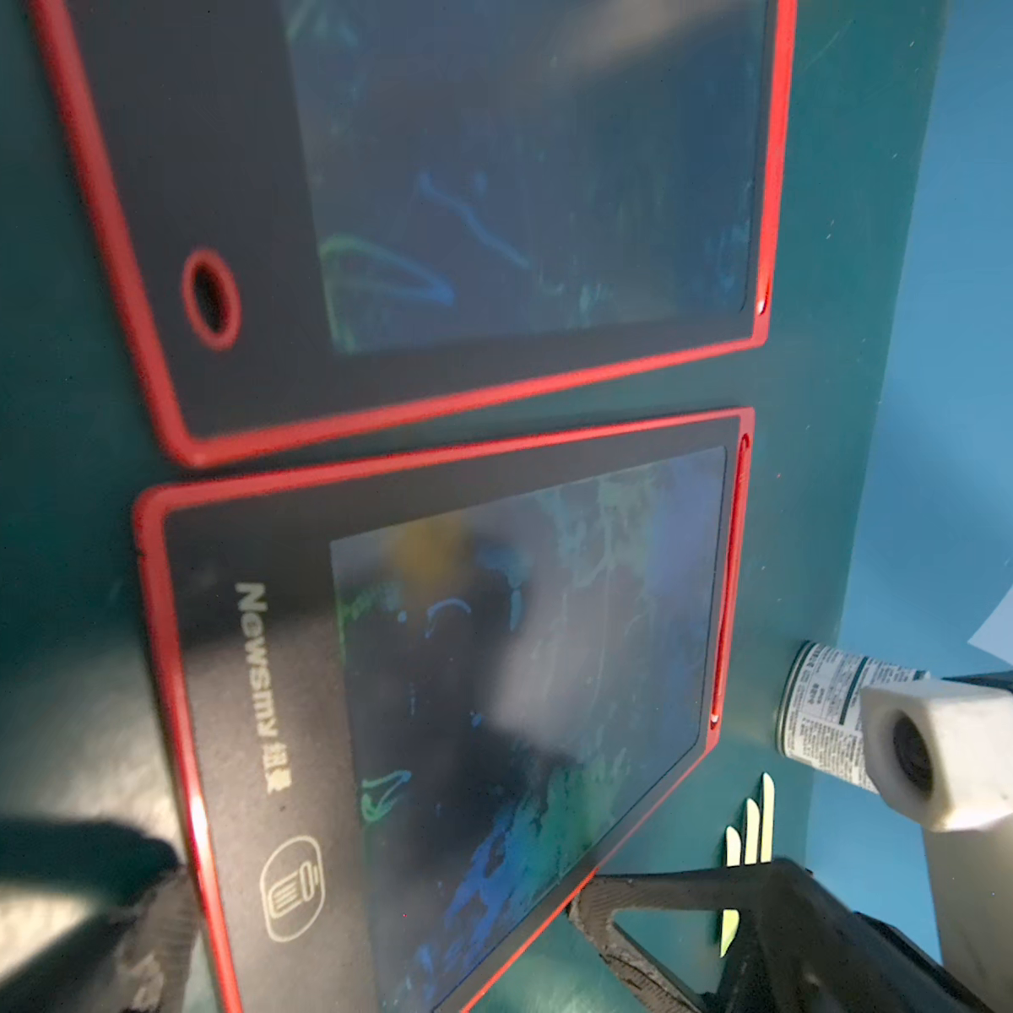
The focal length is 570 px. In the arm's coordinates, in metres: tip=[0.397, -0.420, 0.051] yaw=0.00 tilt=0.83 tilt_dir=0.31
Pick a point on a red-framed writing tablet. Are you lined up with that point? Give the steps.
Red-framed writing tablet: at (448, 701)
Spot straight below the gripper: (365, 779)
Gap right in the picture ≈ 0.023 m
Gap up in the picture ≈ 0.008 m
Picture right, in the arm's axes = (cos(yaw), sin(yaw)) = (cos(0.00), sin(0.00)) = (1.000, 0.000)
Picture up, in the arm's axes = (-sin(yaw), cos(yaw)) = (0.000, 1.000)
Move = gap right * picture right + gap up * picture up = 0.023 * (1.000, 0.000) + 0.008 * (0.000, 1.000) = (0.023, 0.008) m
Target = tip + move = (0.397, -0.420) + (0.023, 0.008) = (0.420, -0.412) m
Distance to move = sqrt(0.023^2 + 0.008^2) = 0.024 m
Lined up (within 0.02 m)? 0.024 >= 0.02, so no
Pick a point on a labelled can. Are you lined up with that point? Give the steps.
Labelled can: at (818, 710)
Spot straight below the gripper: (365, 779)
Gap right in the picture ≈ 0.285 m
Gap up in the picture ≈ -0.090 m, after correcting for the viewing angle (in raw pixels, the point is above the landing spot)
Picture right, in the arm's axes = (cos(yaw), sin(yaw)) = (cos(0.00), sin(0.00)) = (1.000, 0.000)
Picture up, in the arm's axes = (-sin(yaw), cos(yaw)) = (0.000, 1.000)
Move = gap right * picture right + gap up * picture up = 0.285 * (1.000, 0.000) + (-0.090) * (0.000, 1.000) = (0.285, -0.090) m
Target = tip + move = (0.397, -0.420) + (0.285, -0.090) = (0.682, -0.510) m
Distance to move = sqrt(0.285^2 + (-0.090)^2) = 0.299 m
Lined up (within 0.02 m)? 0.299 >= 0.02, so no
